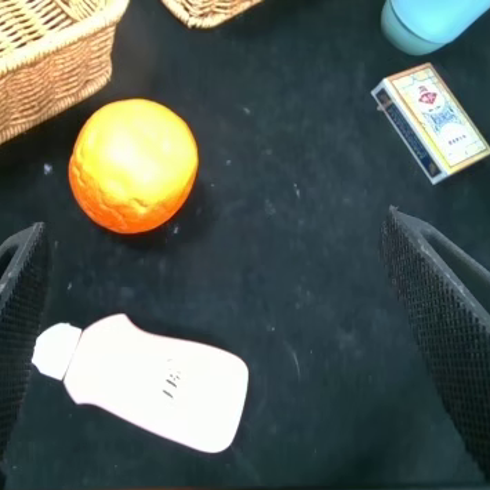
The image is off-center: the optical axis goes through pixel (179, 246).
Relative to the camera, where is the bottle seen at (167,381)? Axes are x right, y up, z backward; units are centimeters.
(-0.6, -7.0, -23.2)
